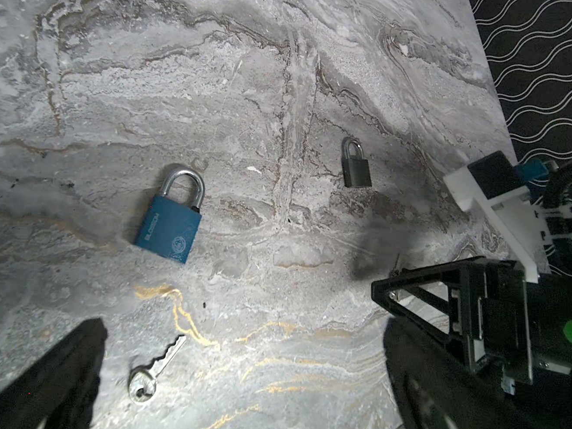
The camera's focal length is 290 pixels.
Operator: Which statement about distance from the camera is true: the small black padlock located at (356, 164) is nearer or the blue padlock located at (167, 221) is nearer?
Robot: the blue padlock is nearer
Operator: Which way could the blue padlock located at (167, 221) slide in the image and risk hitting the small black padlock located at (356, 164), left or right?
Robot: right
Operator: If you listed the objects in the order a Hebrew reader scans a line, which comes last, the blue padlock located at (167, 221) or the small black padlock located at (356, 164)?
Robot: the blue padlock
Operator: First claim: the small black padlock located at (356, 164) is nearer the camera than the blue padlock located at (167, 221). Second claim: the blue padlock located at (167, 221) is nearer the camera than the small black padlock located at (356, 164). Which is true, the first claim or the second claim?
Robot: the second claim
